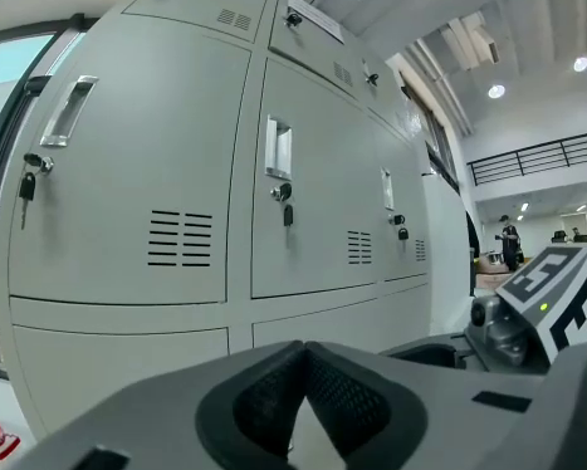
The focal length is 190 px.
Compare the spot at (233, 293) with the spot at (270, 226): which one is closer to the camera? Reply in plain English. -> The spot at (233, 293) sits closer.
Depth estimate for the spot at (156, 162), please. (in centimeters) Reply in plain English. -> That's 18.2 cm.
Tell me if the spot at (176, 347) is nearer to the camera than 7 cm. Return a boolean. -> False
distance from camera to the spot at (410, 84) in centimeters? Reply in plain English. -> Roughly 315.8 cm from the viewpoint.
